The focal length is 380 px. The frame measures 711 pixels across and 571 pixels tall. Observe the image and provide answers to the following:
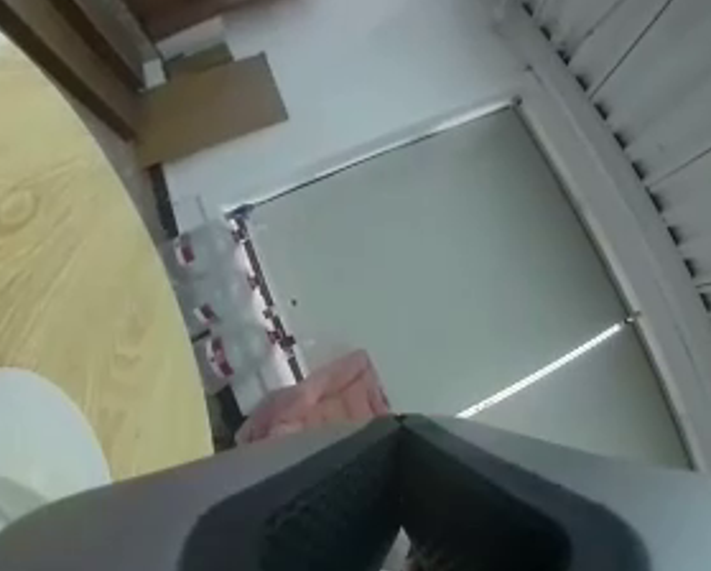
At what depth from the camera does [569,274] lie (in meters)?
2.180

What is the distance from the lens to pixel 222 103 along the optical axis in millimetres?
2173

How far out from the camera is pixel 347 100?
219.9cm

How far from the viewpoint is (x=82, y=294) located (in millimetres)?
341

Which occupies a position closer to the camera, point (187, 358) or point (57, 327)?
point (57, 327)

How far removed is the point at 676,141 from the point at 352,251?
6.271 feet

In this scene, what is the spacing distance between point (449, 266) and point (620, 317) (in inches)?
46.53

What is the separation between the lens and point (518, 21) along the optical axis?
2.137 metres

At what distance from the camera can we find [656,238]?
1903 millimetres

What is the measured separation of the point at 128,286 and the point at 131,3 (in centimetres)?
246.6

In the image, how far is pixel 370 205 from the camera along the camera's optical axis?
2.262 metres

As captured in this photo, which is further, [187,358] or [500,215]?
[500,215]

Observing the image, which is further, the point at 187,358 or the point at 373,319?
the point at 373,319

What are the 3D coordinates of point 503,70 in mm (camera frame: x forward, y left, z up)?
(2195, -969, 1426)

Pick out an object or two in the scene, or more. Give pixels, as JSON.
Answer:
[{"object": "pale wedge", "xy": [14, 495]}]

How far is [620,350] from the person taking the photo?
212.2cm

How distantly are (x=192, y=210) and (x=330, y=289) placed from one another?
913mm

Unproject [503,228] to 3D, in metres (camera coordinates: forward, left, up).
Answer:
(2.219, -0.898, 0.339)
